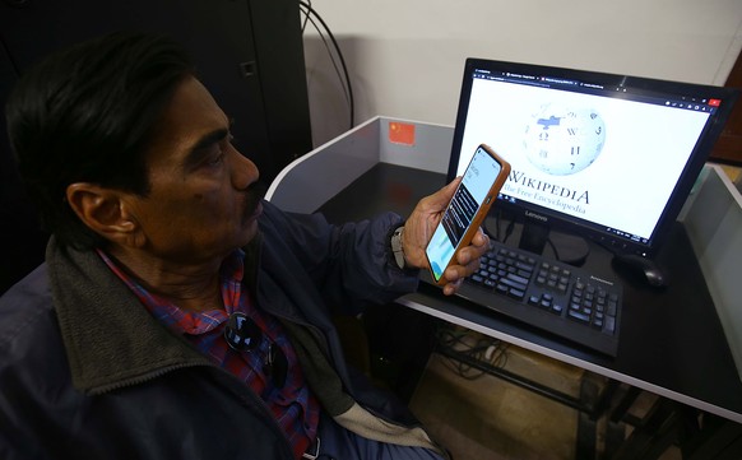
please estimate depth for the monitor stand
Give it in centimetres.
102.8
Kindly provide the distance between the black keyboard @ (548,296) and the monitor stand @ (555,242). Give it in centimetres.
24.5
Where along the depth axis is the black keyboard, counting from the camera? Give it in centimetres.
82.7
